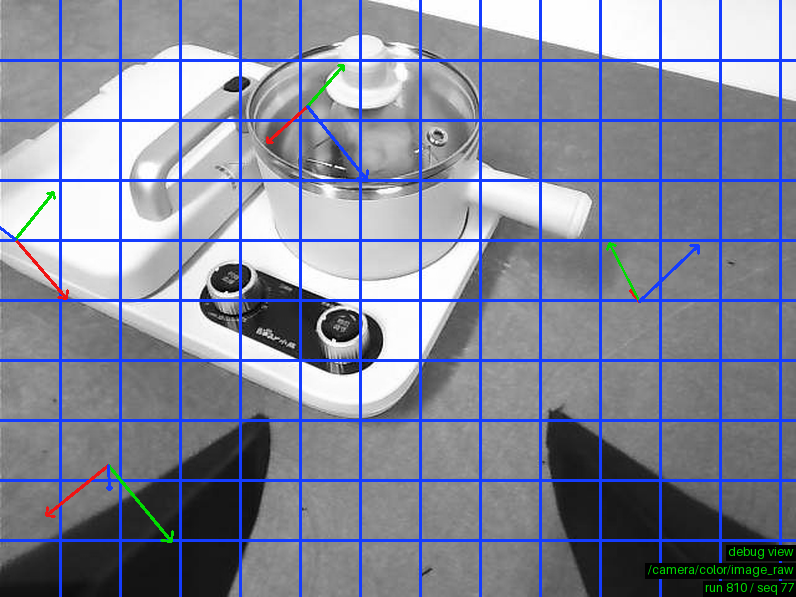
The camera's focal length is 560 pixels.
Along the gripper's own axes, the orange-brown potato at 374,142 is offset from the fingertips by 22 mm left, 33 mm up and 279 mm forward.
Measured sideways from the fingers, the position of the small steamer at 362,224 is 30 mm left.
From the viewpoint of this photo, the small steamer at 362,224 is 358 mm away.
